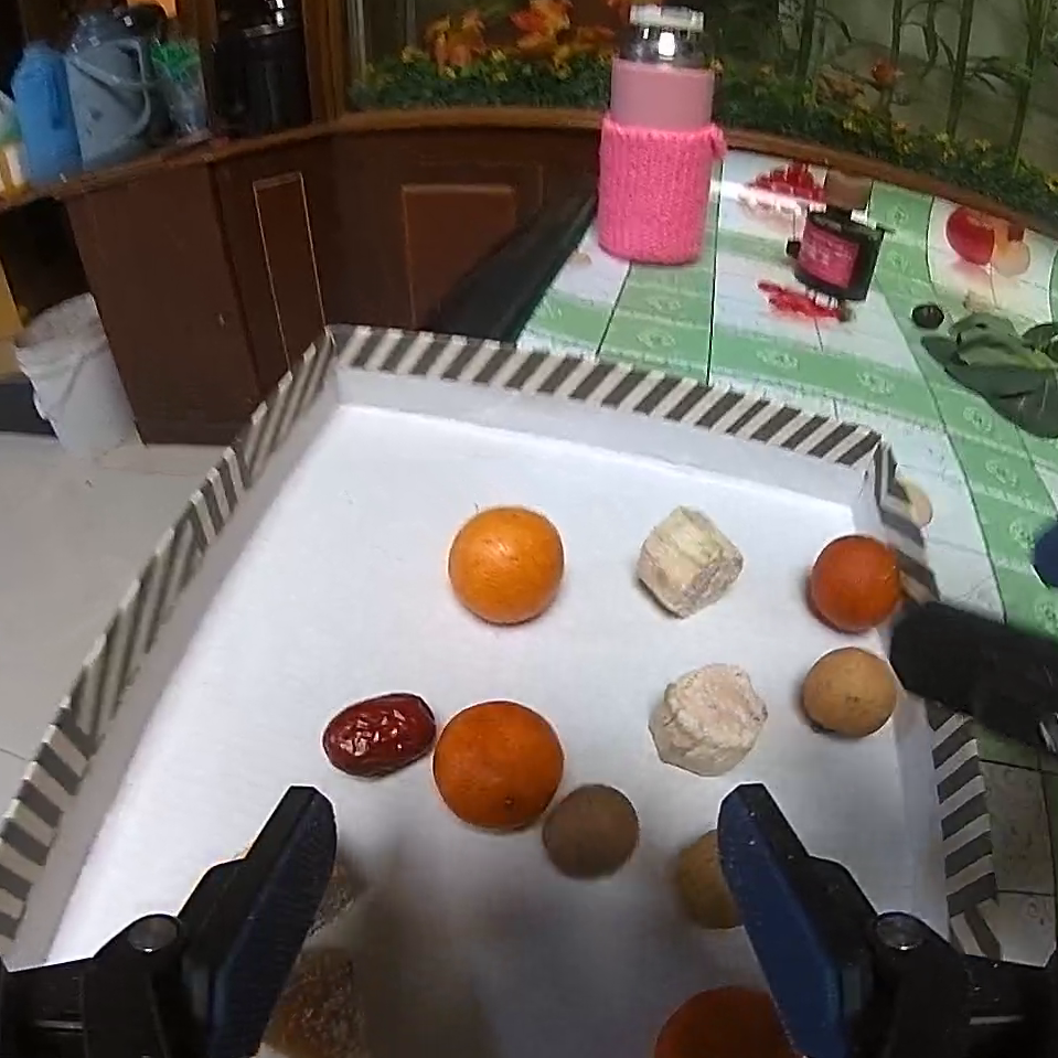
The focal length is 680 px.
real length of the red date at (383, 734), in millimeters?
29 millimeters.
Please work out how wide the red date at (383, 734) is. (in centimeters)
1.9 centimeters.
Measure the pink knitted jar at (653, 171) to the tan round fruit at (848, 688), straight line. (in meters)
0.365 meters.
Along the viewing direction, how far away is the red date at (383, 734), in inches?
6.4 inches.
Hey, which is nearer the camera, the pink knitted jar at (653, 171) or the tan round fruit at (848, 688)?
The tan round fruit.
